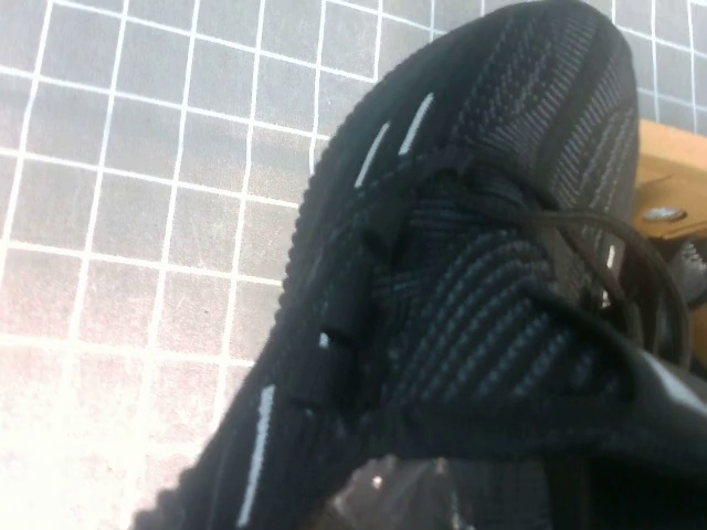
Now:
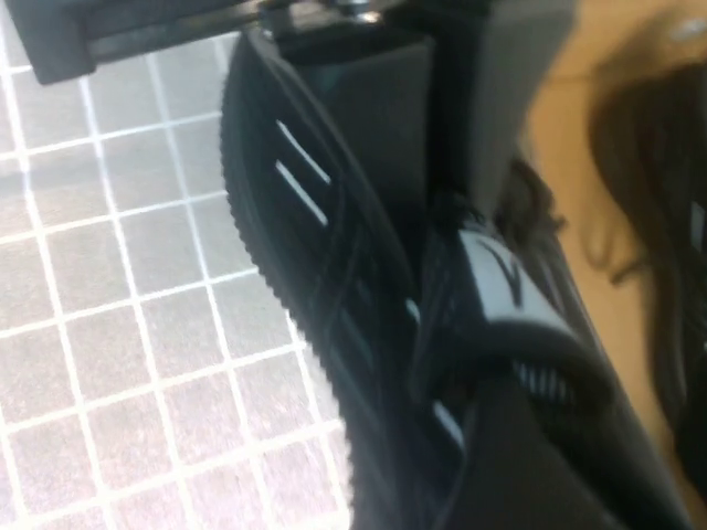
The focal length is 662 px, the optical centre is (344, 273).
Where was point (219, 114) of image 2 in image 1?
hidden
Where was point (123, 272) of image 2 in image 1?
[85, 224]
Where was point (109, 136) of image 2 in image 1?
[127, 96]
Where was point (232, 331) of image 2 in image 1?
[168, 321]
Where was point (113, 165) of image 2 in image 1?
[119, 122]
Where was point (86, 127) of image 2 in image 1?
[108, 79]
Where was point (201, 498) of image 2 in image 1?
[69, 474]
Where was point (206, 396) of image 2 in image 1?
[116, 374]
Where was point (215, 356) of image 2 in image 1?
[142, 338]
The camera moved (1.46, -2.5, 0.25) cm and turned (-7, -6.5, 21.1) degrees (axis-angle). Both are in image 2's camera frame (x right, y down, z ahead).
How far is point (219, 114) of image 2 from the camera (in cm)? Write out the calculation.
Match in image 1: hidden, so can't triangulate
Depth ≈ 38.6 cm
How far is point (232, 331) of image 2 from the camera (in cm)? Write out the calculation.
Match in image 1: (168, 321)
Lens distortion: small
Without the rotation = (168, 321) rotated by (7, 6.5, -21.1) degrees = (259, 287)
Disparity in y = 287 - 331 = -44 px
Pixels from centre = 287 - 273 = 14 px
Depth = (focal length * move down - pixels from centre * move ahead) / disparity = (662 * (-2.5) - 14 * 0.25) / (-44) = (-1655 - 3.5) / (-44) = -1658.5 / (-44) = 37.7 cm
